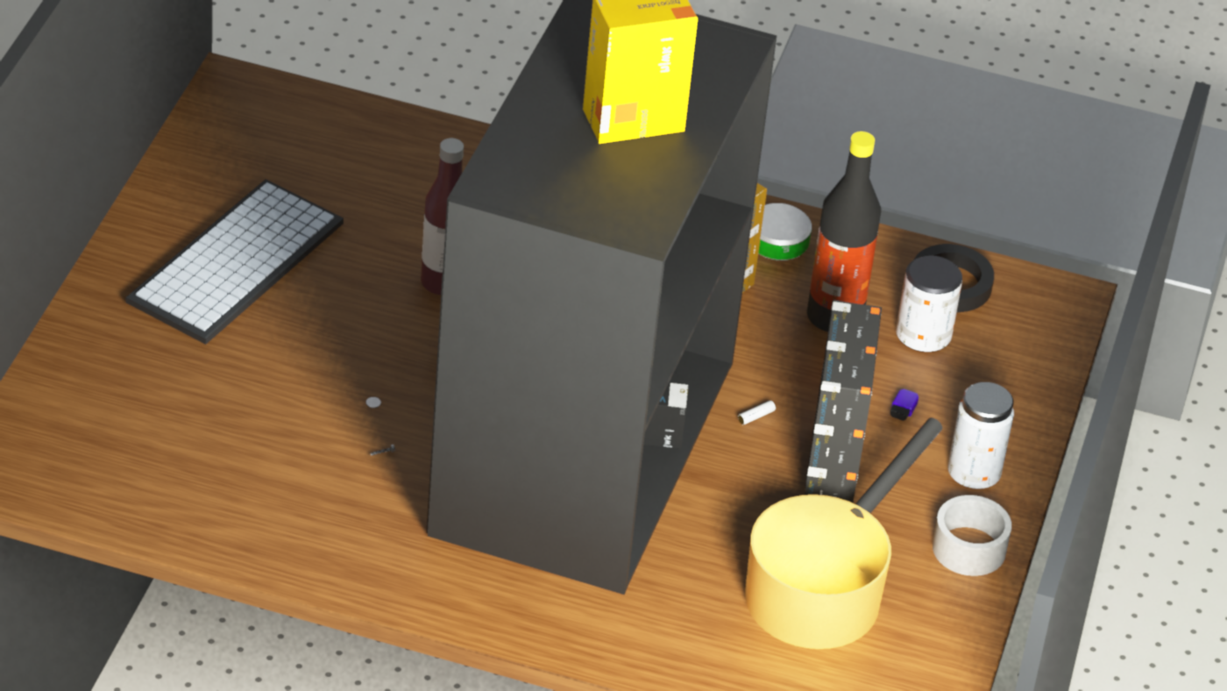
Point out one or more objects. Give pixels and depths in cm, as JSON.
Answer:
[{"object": "box", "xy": [843, 400], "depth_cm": 466.8}]

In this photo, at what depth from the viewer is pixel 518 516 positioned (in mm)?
4641

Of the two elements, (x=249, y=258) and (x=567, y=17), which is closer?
(x=567, y=17)

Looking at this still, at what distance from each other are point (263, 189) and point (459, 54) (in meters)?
1.687

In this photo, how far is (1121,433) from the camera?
5.018 m

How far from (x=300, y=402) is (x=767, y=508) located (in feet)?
1.999

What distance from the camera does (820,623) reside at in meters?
4.595

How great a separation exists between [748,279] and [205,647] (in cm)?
113.9

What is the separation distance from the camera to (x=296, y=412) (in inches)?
191.27

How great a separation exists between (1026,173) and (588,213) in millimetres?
1998

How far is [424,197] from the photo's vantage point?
5183 millimetres

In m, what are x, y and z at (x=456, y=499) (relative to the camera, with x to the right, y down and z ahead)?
(-0.191, 0.187, 4.657)

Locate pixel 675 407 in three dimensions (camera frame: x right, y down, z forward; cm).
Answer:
(7.7, 7.7, 480.2)

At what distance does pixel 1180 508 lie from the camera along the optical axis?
608.7cm

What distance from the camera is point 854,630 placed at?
4.626 metres

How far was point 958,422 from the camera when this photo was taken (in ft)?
15.761

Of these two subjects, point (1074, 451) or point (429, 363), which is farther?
point (1074, 451)

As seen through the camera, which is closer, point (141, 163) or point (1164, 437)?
point (141, 163)
